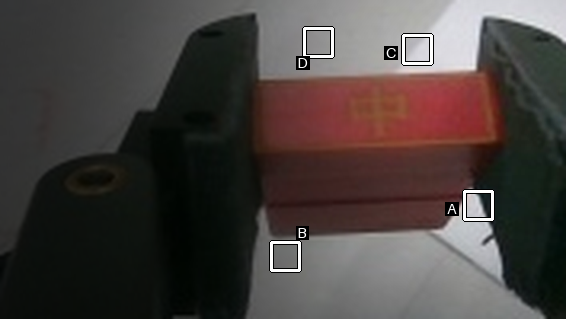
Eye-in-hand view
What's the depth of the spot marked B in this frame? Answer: 18.2 centimeters
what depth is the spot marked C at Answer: 20.5 centimeters
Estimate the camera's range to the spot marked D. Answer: 20.8 centimeters
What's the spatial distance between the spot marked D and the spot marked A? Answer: 6.7 centimeters
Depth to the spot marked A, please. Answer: 18.7 centimeters
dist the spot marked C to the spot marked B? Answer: 7.4 centimeters
